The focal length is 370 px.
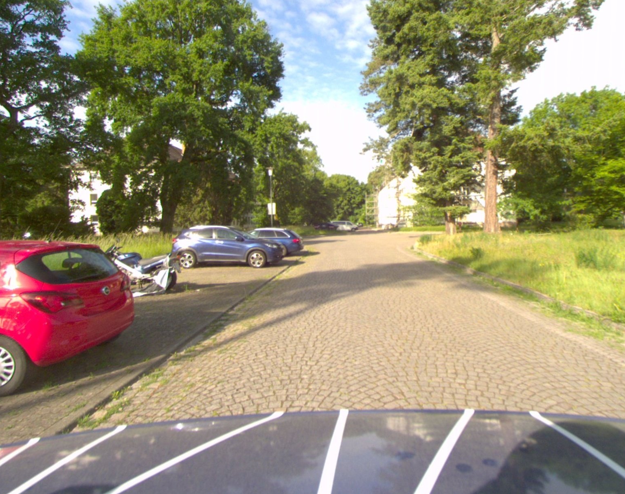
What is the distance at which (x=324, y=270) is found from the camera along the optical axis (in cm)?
1329

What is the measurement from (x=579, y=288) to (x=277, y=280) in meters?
7.91

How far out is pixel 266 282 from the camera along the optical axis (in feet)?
37.1

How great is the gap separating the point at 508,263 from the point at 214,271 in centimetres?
1020

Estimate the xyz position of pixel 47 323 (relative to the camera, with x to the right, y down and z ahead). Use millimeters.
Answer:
(-2622, 756, 4033)

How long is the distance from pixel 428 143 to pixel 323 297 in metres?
20.7

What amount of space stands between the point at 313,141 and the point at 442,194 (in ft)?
161

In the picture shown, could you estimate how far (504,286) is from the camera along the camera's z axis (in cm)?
869

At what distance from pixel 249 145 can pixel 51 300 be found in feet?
99.5

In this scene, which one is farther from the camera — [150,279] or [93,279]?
[150,279]

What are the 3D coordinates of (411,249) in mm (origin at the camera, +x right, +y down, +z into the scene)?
(5922, 110, 21286)

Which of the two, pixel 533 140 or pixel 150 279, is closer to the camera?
pixel 150 279

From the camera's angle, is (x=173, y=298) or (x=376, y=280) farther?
(x=376, y=280)

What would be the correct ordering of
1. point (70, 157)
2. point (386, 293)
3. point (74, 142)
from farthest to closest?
point (70, 157) > point (74, 142) > point (386, 293)

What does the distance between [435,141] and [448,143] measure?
1576 mm

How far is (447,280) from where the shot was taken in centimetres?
1022

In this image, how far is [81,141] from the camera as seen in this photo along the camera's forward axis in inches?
977

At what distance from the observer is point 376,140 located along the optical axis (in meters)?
29.8

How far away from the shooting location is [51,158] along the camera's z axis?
22042 mm

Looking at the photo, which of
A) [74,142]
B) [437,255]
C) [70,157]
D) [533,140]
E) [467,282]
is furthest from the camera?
[70,157]

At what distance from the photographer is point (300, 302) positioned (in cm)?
806

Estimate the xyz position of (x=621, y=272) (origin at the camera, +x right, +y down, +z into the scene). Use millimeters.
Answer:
(7617, 624, 8477)

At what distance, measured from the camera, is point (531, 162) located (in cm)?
2193
